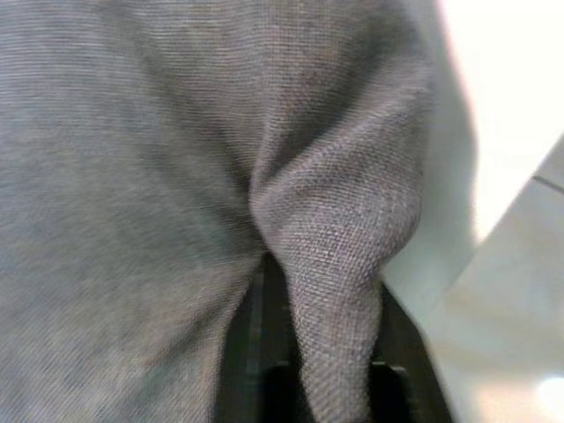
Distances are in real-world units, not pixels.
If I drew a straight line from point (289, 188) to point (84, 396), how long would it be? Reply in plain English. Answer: The direct distance between point (289, 188) and point (84, 396) works out to 0.073 metres.
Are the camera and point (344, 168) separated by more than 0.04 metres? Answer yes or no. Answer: Yes
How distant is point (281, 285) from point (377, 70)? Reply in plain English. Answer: As the crow flies, point (377, 70) to point (281, 285) is 0.048 metres.
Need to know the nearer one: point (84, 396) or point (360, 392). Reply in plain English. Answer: Comparing point (84, 396) with point (360, 392), the nearer to the camera is point (360, 392).
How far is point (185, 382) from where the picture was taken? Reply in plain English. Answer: From the lens, point (185, 382) is about 0.085 metres away.
